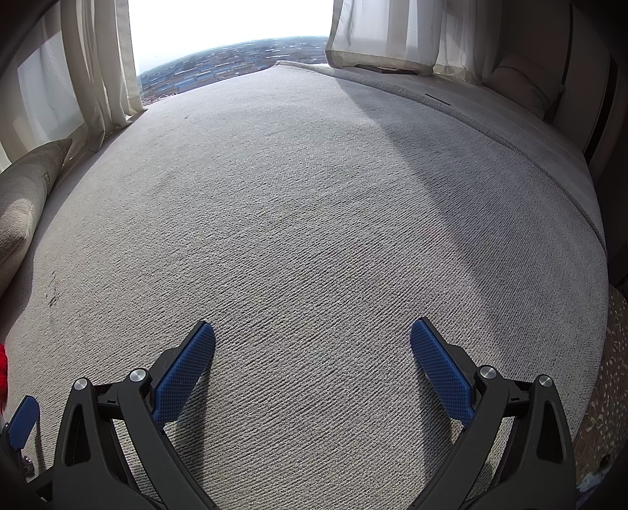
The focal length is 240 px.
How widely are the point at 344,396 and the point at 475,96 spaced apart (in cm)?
78.1

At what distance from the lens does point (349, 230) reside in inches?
6.36

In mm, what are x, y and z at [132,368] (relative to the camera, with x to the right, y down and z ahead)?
(-110, 67, 102)

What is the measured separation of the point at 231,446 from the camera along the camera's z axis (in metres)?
0.084

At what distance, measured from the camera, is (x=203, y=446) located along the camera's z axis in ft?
0.268

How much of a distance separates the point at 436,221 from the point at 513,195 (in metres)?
0.128

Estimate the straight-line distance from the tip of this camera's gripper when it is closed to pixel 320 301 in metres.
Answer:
0.012

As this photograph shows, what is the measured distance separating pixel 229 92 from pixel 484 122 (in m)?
0.510

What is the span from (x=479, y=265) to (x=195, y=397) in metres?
0.193

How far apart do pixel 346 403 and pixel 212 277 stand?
10.6 cm

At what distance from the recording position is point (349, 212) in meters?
0.172

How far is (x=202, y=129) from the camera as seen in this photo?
0.283 metres

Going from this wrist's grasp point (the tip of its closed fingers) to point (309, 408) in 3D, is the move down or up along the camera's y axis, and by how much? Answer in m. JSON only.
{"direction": "down", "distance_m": 0.035}

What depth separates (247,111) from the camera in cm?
31.1

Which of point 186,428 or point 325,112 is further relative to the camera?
point 325,112

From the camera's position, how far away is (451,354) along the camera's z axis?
0.081 meters

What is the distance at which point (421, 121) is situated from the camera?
0.282m

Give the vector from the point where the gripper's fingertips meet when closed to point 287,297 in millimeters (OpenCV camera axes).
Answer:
(-17, -14, 4)

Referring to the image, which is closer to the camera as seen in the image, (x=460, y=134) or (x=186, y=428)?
(x=186, y=428)

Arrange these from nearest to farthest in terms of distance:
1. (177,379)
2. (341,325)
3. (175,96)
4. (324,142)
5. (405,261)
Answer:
(177,379)
(341,325)
(405,261)
(324,142)
(175,96)

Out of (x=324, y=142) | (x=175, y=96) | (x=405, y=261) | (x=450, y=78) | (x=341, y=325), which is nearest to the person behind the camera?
(x=341, y=325)

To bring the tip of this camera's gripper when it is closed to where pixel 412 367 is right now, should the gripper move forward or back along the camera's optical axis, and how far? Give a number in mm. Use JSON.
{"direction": "back", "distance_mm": 22}

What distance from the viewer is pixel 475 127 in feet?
0.897

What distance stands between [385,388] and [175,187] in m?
0.238

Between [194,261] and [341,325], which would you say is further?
[194,261]

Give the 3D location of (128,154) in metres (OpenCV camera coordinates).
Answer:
(-0.292, -0.159, 0.266)

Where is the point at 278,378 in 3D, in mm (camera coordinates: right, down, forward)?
(-19, 59, 107)
